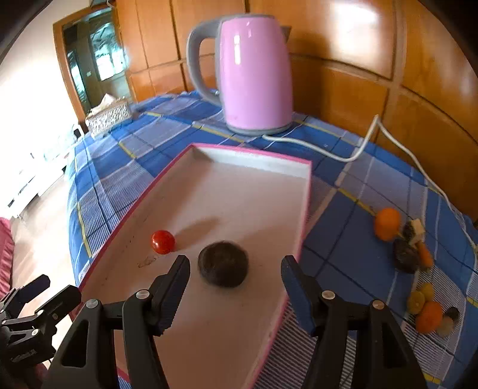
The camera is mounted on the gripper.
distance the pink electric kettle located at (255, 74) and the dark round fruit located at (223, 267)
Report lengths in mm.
293 mm
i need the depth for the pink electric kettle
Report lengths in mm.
245 mm
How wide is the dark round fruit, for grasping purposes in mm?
45 mm
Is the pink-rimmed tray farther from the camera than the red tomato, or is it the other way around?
the pink-rimmed tray
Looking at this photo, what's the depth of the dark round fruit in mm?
147 mm
